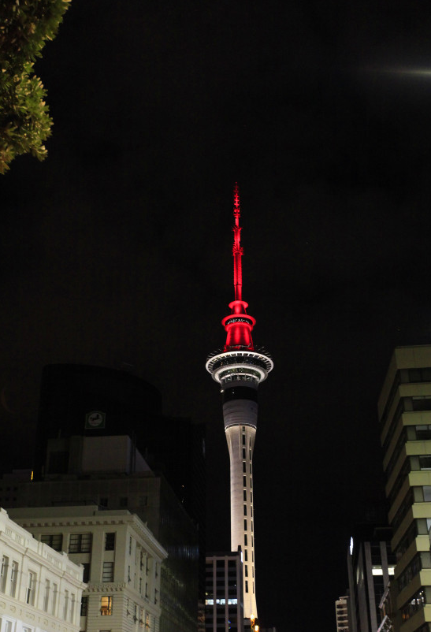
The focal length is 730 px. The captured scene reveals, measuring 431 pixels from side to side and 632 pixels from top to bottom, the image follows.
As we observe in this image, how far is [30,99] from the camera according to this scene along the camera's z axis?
37.9 ft

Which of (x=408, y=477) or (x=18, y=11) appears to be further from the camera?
(x=408, y=477)

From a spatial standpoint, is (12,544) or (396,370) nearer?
(12,544)

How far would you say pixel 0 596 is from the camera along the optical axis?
4761 cm

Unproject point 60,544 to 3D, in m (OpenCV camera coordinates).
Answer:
(-17.05, 25.17, 79.00)

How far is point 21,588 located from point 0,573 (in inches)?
157

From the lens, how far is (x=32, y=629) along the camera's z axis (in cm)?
5293

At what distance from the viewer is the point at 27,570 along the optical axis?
5304cm

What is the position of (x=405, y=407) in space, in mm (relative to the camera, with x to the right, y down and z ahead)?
(19328, 9280, 73672)

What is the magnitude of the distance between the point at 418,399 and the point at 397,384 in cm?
296

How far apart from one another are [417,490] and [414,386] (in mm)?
10519

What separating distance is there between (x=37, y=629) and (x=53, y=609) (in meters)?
4.82

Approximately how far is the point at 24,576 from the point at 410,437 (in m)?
39.5

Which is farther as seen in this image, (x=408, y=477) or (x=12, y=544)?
(x=408, y=477)

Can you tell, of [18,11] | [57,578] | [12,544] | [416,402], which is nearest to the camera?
[18,11]

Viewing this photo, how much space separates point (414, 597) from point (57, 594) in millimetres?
34361

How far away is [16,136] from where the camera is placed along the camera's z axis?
460 inches

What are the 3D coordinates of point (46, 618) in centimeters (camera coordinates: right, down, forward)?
(-1328, 2370, 5613)

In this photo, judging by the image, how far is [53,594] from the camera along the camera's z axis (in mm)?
59374

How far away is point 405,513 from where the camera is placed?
73.9 metres

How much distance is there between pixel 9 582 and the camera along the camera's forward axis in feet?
164

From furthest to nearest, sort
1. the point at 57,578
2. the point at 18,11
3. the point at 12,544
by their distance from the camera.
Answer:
the point at 57,578 > the point at 12,544 > the point at 18,11

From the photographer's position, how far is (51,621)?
57.3 m
